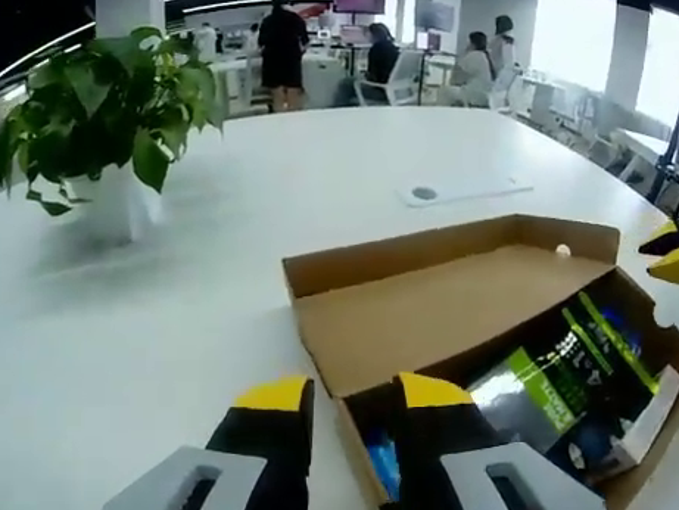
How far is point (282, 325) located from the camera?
0.966 feet

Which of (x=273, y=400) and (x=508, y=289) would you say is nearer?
(x=273, y=400)

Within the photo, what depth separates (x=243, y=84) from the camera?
8.614 ft

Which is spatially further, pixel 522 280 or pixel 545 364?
pixel 522 280

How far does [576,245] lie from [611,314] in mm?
109

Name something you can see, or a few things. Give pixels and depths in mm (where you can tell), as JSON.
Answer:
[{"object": "round white table", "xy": [93, 330]}, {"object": "flat socket strip", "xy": [461, 190], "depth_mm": 504}, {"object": "potted plant", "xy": [108, 124], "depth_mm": 258}]

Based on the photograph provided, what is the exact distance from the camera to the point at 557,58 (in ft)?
11.461

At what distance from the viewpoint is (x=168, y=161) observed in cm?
29.9

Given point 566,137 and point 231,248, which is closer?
point 231,248

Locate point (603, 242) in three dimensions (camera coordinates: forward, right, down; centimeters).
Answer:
(23.9, 27.4, -0.9)

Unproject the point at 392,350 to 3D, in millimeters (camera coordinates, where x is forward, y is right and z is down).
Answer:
(185, 32, 59)

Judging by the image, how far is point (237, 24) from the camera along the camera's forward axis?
4.943m

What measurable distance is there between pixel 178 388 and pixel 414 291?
23.1cm

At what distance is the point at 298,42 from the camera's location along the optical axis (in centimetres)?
216.6

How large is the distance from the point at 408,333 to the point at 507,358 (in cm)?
7.7

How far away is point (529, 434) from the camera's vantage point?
0.152 metres

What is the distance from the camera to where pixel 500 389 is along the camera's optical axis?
0.584 feet

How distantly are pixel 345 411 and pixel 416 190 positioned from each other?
0.421m
